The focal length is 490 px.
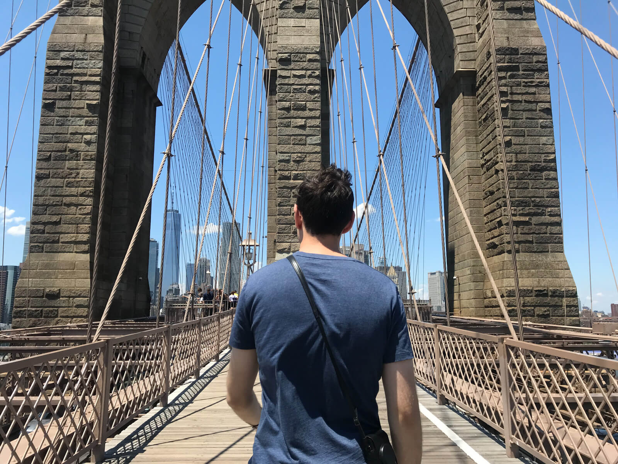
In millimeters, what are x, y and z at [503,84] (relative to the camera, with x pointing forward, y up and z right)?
(9680, 2919, 3863)

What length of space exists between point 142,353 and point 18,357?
1.67 metres

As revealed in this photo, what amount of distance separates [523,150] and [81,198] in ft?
28.3

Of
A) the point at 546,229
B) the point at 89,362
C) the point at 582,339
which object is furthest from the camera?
the point at 546,229

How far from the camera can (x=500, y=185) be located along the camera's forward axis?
9.38 metres

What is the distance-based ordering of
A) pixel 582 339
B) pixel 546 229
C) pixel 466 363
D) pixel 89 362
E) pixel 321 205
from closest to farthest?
pixel 321 205
pixel 89 362
pixel 466 363
pixel 582 339
pixel 546 229

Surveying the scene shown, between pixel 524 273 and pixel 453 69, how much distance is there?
490 centimetres

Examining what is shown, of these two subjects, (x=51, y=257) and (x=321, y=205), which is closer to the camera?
(x=321, y=205)

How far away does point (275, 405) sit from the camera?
1.06 meters

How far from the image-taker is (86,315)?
30.2 ft

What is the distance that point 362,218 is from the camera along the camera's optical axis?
60.8 feet

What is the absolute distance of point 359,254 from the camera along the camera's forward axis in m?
14.6

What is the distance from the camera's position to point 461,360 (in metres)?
4.05

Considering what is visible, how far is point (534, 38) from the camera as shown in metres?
9.86

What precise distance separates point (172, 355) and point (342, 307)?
4.31 m

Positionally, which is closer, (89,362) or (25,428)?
(25,428)

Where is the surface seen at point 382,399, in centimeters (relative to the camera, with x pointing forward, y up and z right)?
(479, -164, 72)

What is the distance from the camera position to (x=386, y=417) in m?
4.03

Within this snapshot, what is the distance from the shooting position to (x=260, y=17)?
36.1 feet

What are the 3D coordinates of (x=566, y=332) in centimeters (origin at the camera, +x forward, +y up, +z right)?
(603, -124, 319)

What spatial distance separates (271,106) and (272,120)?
34 centimetres

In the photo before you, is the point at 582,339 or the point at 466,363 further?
the point at 582,339

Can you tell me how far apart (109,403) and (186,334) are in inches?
88.5
